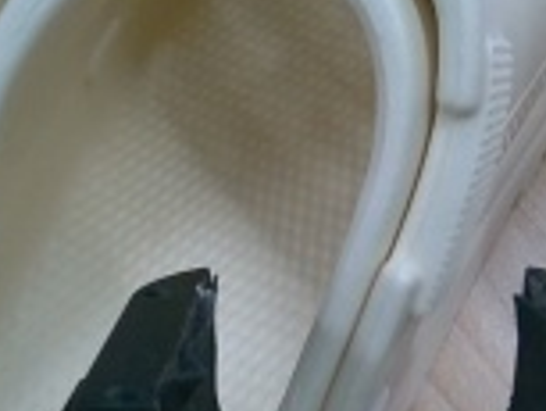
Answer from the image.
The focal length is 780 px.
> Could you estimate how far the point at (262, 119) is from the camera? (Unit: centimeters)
Estimated at 20.2 centimeters.
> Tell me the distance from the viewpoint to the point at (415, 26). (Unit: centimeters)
About 9.6 centimeters from the camera.
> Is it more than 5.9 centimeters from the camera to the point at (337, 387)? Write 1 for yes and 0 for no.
1
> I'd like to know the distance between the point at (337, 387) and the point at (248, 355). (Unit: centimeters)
~7.7 centimeters
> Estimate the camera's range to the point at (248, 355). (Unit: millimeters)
Depth: 180 millimeters.
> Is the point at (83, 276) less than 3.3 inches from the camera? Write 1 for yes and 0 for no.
0
